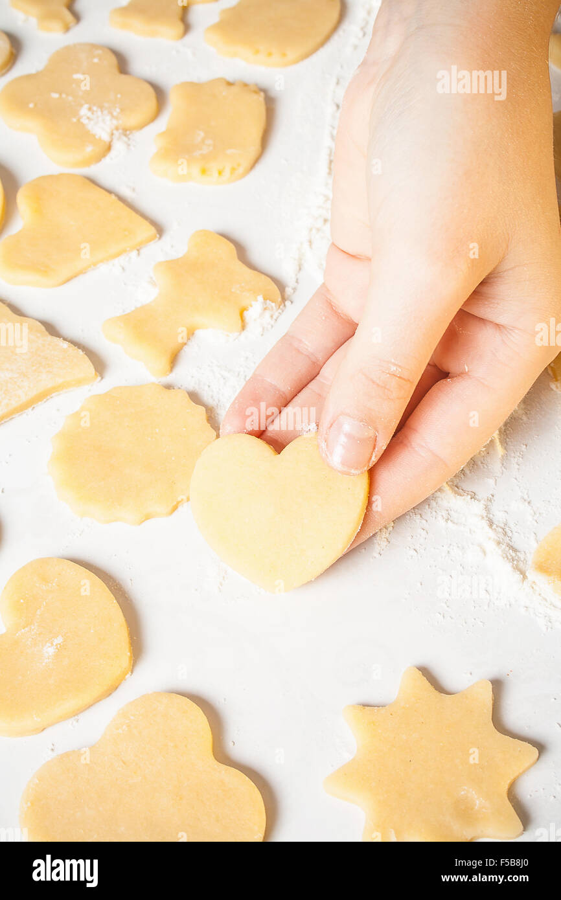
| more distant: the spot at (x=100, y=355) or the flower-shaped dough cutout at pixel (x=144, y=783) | the spot at (x=100, y=355) |
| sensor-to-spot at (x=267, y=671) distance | 349 mm |
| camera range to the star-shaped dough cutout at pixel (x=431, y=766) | 329 mm |
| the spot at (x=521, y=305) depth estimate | 353 mm |
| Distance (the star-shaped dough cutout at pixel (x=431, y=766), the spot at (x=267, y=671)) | 52 mm |
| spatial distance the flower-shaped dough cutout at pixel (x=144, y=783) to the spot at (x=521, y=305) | 168 mm |
